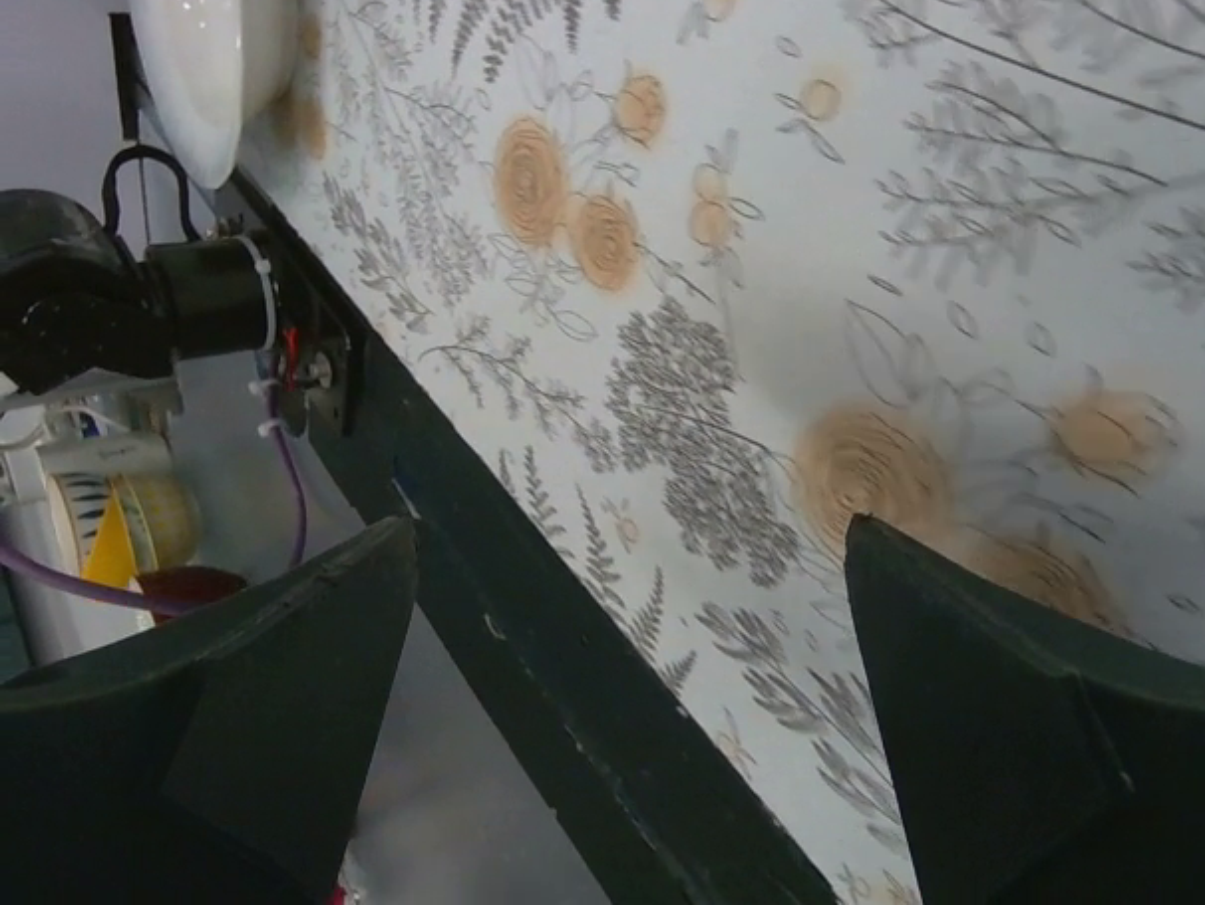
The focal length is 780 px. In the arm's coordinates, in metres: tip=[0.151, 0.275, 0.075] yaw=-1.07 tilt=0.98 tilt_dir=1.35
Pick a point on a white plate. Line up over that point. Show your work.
White plate: at (223, 50)
Going straight down, the gripper lands at: (826, 466)
Offset right in the image ≈ -0.275 m
Offset up in the image ≈ 0.123 m
Image right, in the arm's axes = (cos(yaw), sin(yaw)) = (cos(-1.07), sin(-1.07)) = (0.480, -0.877)
Image up, in the arm's axes = (-sin(yaw), cos(yaw)) = (0.877, 0.480)
Move = offset right · image right + offset up · image up = -0.275 · (0.480, -0.877) + 0.123 · (0.877, 0.480) = (-0.024, 0.300) m
New position = tip + move = (0.151, 0.275) + (-0.024, 0.300) = (0.127, 0.575) m
Length of the move = √((-0.024)² + 0.300²) = 0.301 m
Lined up before moving (within 0.02 m)? 0.301 ≥ 0.02, so no
